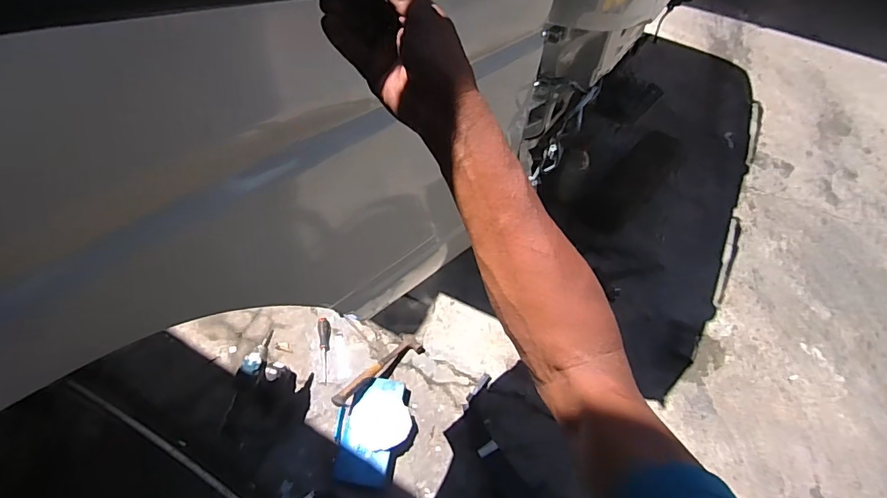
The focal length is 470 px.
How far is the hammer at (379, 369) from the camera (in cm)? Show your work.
Edge pixels: (331, 399), (418, 341)
Physical size across the line of sight ≈ 33.1 cm
Size in the image = √((418 - 331)² + (399 - 341)²) = 105 px
Distance from the camera = focal length · physical size / size in the image = 470 · 33.1 / 105 = 148.2 cm
